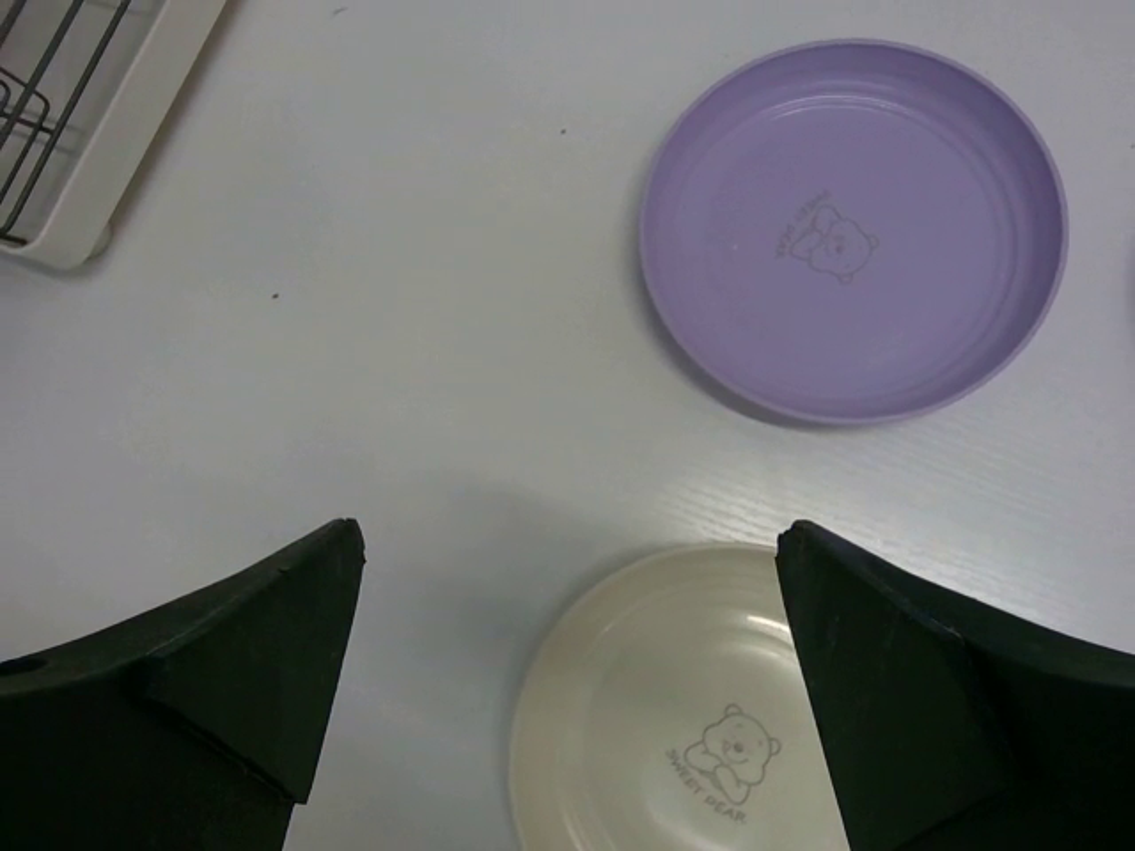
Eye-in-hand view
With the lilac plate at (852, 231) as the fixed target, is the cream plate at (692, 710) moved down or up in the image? up
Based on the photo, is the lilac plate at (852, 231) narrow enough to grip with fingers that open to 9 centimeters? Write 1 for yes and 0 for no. 0
